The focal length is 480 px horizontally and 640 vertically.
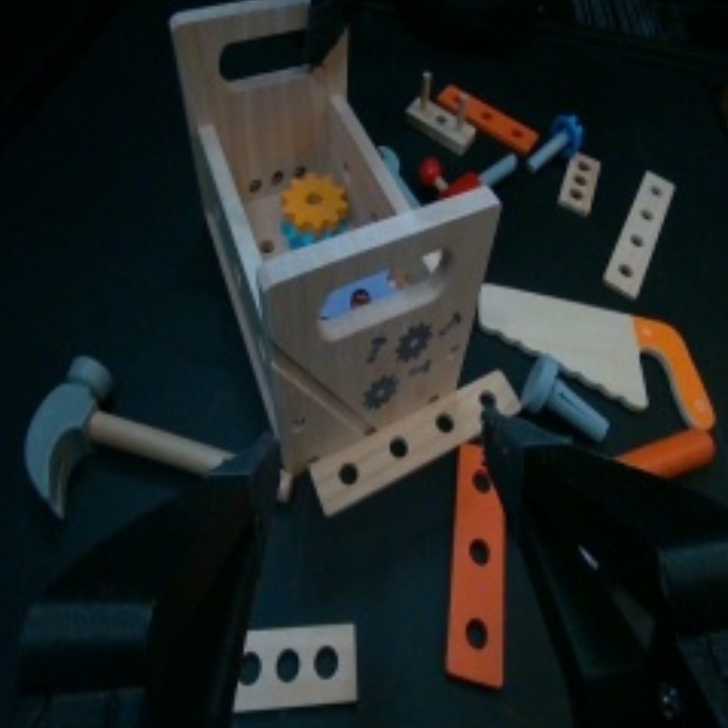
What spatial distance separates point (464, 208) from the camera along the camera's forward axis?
0.720 ft

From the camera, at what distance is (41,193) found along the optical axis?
15.37 inches

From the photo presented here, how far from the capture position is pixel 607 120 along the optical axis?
0.490 m

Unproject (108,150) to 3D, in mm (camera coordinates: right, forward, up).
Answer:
(-224, 420, 140)

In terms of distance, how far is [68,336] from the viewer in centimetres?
32.6

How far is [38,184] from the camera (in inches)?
15.57

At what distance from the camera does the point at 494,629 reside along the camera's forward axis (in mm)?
246

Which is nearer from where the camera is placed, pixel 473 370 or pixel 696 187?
pixel 473 370

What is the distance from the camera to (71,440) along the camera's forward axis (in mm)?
272

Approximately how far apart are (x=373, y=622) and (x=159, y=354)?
7.57 inches

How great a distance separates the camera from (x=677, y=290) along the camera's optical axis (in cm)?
38.0

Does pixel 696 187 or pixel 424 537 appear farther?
pixel 696 187

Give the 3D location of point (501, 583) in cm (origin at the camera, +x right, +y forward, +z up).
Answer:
(7.5, 25.7, -9.0)

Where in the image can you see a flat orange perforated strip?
[470,561]

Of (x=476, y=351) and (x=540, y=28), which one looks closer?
(x=476, y=351)

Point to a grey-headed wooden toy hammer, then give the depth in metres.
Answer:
[111,434], 0.276 metres

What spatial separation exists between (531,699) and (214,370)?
0.237 metres

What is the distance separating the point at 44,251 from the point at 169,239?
0.091 meters

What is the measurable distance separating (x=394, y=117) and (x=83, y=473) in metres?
0.361
